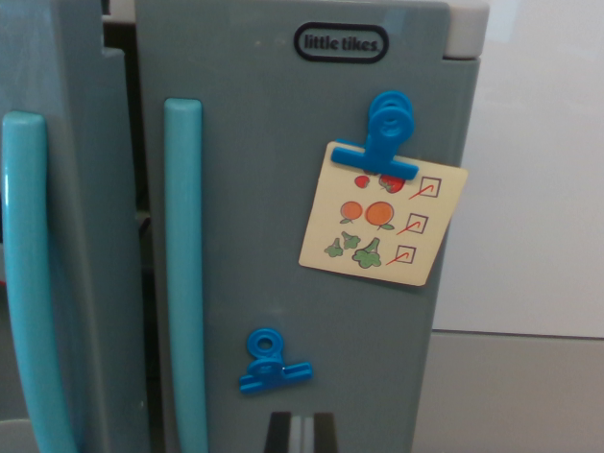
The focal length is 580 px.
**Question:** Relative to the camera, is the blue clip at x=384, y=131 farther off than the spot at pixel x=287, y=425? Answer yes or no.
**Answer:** Yes.

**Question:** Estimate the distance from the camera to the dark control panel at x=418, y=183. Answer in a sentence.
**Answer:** I don't see a dark control panel.

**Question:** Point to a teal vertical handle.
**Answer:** x=184, y=274

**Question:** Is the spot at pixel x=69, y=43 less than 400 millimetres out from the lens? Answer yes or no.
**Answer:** Yes.

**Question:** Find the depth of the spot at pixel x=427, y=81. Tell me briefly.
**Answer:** Somewhere near 302 millimetres.

